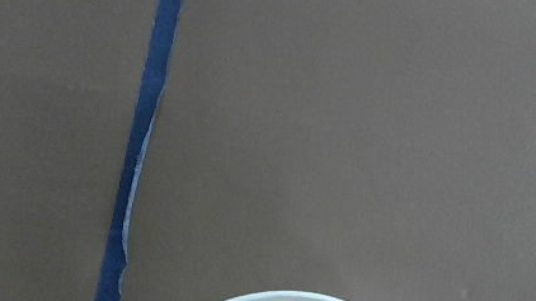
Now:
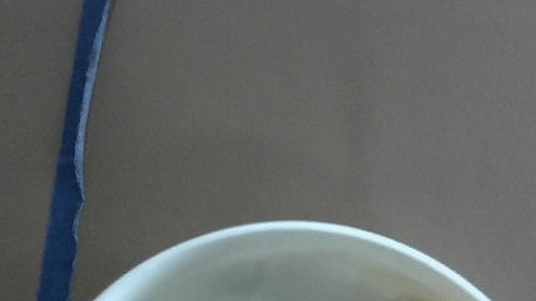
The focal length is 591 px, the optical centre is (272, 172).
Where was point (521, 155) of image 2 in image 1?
[445, 242]
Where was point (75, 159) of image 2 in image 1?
[122, 232]
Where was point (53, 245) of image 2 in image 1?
[103, 296]
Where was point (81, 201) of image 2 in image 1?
[125, 264]
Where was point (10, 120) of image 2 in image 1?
[74, 200]
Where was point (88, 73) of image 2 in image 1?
[135, 168]
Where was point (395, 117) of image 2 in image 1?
[359, 211]
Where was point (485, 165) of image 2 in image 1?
[421, 248]
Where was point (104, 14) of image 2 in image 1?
[150, 125]
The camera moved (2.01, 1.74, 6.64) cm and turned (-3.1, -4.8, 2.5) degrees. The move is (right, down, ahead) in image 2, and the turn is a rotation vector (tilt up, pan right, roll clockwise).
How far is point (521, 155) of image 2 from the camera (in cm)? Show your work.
Same point in image 1: (445, 242)
Lens distortion: small
Without the rotation = (445, 242) rotated by (3.1, 4.8, -2.5) degrees = (502, 202)
Shift in y = 202 - 155 = 47 px
Pixels from centre = 202 - 172 = 30 px
Depth = (focal length × move down - pixels from centre × move ahead) / shift = (591 × 1.74 - 30 × 6.64) / 47 = (1028.34 - 199.2) / 47 = 829.14 / 47 = 17.6 cm
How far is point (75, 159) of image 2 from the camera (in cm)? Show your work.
Same point in image 1: (122, 232)
Lens distortion: small
Without the rotation = (122, 232) rotated by (3.1, 4.8, -2.5) degrees = (176, 204)
Shift in x = 176 - 75 = 101 px
Pixels from centre = 176 - 272 = -96 px
Depth = (focal length × move right - pixels from centre × move ahead) / shift = (591 × 2.01 - (-96) × 6.64) / 101 = (1187.91 - (-637.44)) / 101 = 1825.35 / 101 = 18.1 cm
